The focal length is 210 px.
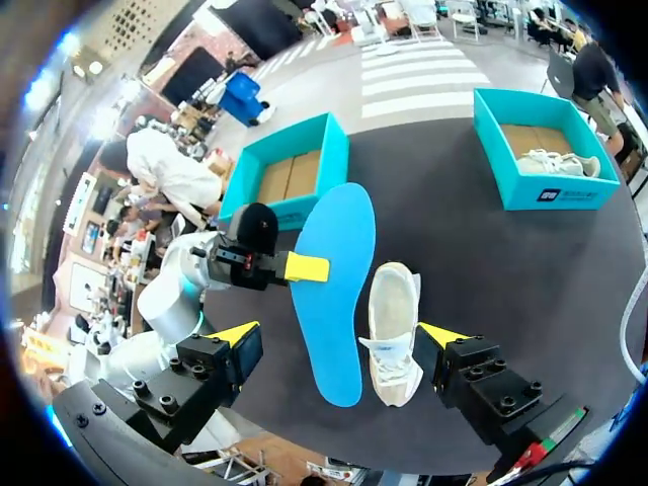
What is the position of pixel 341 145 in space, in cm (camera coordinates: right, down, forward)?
(1.0, -30.4, 57.2)

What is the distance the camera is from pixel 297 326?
520mm

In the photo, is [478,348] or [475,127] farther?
[475,127]

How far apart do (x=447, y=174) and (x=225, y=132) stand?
4277 mm

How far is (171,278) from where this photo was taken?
0.279m

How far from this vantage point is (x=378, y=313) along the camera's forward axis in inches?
15.00

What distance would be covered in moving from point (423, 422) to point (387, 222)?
0.479 meters

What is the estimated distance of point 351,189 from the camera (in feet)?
0.741

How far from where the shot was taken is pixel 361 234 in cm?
20.1

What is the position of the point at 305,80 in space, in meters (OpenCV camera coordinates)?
(-0.531, -2.707, 2.605)

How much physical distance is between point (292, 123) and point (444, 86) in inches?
71.54

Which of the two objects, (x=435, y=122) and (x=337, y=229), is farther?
(x=435, y=122)

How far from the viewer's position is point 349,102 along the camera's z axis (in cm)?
192.6

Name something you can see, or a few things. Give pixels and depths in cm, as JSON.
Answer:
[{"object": "insole", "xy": [334, 294], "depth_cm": 19.6}]

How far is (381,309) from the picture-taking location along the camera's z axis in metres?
0.387

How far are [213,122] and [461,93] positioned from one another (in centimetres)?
520.4

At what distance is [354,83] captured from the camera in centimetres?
203.6

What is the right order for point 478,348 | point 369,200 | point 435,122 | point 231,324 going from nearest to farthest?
point 478,348 < point 369,200 < point 435,122 < point 231,324
